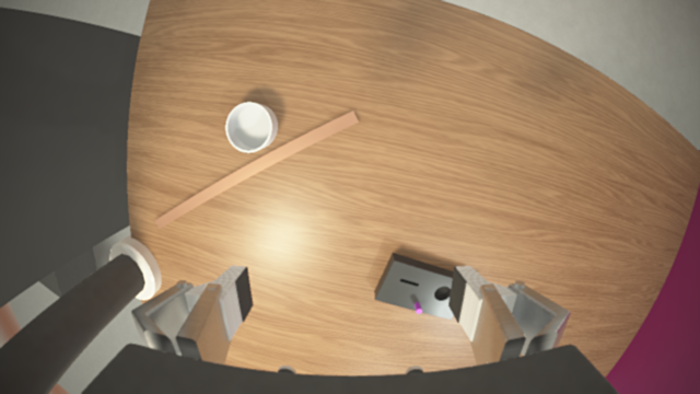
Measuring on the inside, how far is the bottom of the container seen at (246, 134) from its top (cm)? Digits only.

1.8

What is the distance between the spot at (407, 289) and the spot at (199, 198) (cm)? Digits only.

24.7

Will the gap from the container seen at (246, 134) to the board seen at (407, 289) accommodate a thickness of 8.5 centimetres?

yep

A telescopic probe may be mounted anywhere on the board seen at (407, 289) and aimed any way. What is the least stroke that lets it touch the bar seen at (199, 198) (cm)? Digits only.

13.6

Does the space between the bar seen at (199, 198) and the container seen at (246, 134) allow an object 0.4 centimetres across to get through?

yep

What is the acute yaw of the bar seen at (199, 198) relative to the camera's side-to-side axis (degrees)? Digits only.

25

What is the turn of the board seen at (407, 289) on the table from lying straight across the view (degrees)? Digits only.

19

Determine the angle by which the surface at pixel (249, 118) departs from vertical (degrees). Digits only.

90

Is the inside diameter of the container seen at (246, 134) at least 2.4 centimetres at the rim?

yep

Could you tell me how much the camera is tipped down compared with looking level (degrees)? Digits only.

74

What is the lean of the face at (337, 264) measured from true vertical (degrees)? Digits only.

90

